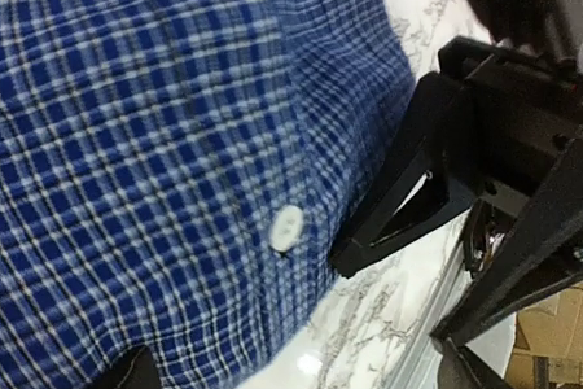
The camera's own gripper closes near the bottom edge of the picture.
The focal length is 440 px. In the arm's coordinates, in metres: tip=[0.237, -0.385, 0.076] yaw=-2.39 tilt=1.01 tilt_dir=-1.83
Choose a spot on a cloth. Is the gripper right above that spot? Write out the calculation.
Cloth: at (137, 55)
Going straight down, the gripper lands at: (213, 345)
Offset right in the image: about -0.018 m
Offset up in the image: about 0.077 m
Image right, in the arm's axes = (cos(yaw), sin(yaw)) = (cos(-2.39), sin(-2.39)) = (-0.731, -0.683)
Image up, in the arm's axes = (-sin(yaw), cos(yaw)) = (0.683, -0.731)
Move = offset right * image right + offset up * image up = -0.018 * (-0.731, -0.683) + 0.077 * (0.683, -0.731) = (0.066, -0.044) m
Goal = tip + move = (0.237, -0.385) + (0.066, -0.044) = (0.303, -0.429) m
Distance to move = sqrt(0.066^2 + (-0.044)^2) = 0.079 m
Lined up (within 0.02 m)? 0.079 >= 0.02, so no
